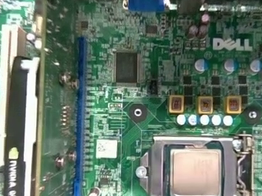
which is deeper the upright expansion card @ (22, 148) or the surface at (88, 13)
That would be the surface at (88, 13).

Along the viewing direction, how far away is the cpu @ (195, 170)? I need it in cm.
Close to 18.7 centimetres.

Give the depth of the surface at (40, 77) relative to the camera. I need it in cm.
It's 12.7 centimetres away.

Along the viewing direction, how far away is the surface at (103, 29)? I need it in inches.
It's roughly 7.9 inches from the lens.

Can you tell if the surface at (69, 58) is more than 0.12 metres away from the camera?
yes

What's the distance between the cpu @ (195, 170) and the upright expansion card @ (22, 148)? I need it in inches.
That's roughly 4.2 inches.

